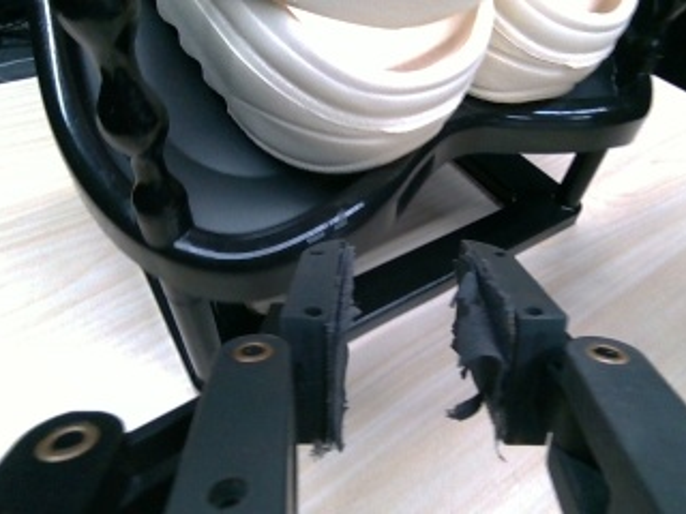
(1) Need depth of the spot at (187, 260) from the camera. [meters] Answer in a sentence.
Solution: The camera is separated from the spot at (187, 260) by 0.145 m.
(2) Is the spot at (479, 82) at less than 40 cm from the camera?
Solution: Yes.
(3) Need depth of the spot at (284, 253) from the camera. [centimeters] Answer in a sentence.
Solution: The camera is separated from the spot at (284, 253) by 14.9 cm.
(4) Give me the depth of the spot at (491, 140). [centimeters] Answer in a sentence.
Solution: From the lens, the spot at (491, 140) is about 20.0 cm away.
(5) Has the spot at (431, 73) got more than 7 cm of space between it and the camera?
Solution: Yes.
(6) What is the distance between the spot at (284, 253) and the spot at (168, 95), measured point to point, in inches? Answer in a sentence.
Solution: A string stretched from the spot at (284, 253) to the spot at (168, 95) would measure 3.0 in.
